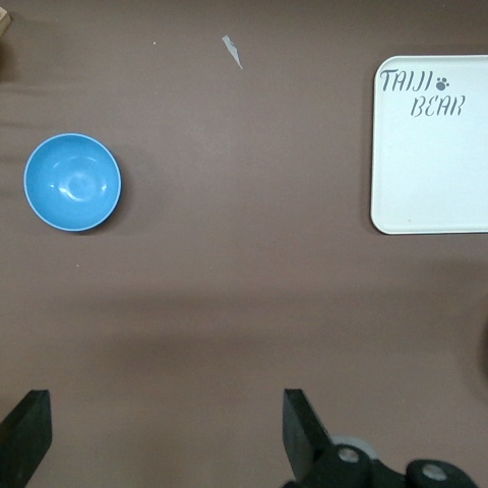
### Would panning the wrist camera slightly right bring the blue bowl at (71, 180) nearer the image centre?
no

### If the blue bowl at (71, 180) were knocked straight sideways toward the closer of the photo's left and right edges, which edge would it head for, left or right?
left

